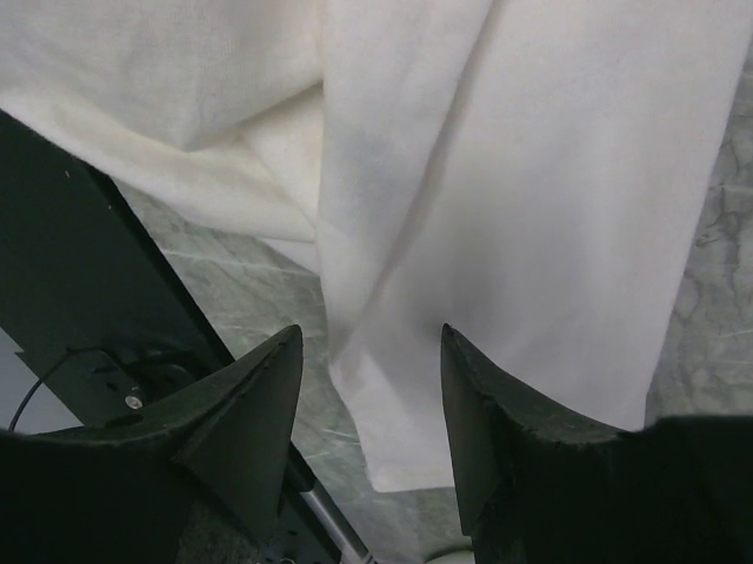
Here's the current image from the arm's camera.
Laterally, the cloth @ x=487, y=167 lies away from the gripper tips by 1.3 inches to the right.
The forward offset of the cloth from the gripper's fingertips along the approach axis is 1.0 inches.
